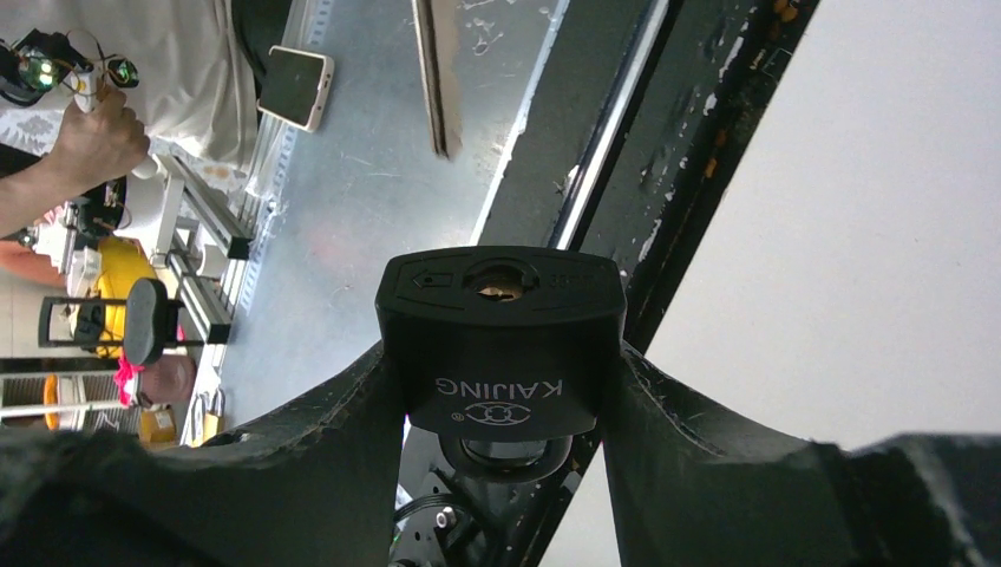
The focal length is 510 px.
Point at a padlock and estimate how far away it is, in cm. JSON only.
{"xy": [502, 315], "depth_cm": 10.9}
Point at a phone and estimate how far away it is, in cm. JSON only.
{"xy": [300, 70], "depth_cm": 55.9}
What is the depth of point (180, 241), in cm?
80.9
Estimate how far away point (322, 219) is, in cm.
51.5
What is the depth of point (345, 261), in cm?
47.6
